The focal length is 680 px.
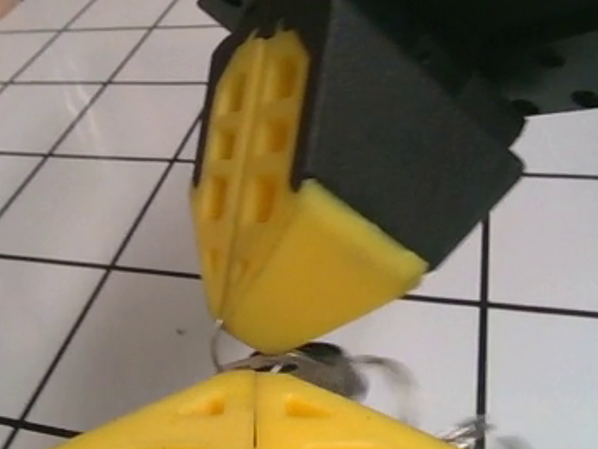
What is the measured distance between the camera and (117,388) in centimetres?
32.1

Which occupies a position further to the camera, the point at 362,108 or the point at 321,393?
the point at 362,108

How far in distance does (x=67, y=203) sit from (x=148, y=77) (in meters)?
0.16

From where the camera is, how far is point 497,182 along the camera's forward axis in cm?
14.4

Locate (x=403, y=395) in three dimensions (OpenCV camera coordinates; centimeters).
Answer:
(4.4, 7.2, 30.3)

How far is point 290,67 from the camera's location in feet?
0.45

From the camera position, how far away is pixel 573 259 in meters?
0.35

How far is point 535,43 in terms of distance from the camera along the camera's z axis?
0.455ft

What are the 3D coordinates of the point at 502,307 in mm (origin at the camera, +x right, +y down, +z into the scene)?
(95, 38, 331)

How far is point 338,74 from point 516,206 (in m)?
0.28

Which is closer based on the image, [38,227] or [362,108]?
[362,108]

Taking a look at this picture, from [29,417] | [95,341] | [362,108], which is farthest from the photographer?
[95,341]

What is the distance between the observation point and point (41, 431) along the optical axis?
0.31 m

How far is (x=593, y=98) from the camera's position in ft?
0.48

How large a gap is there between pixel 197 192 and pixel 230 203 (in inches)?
0.66

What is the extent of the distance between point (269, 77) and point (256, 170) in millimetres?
20

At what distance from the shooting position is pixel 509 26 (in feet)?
0.47

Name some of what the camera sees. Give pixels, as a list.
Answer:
- keyring (281, 360)
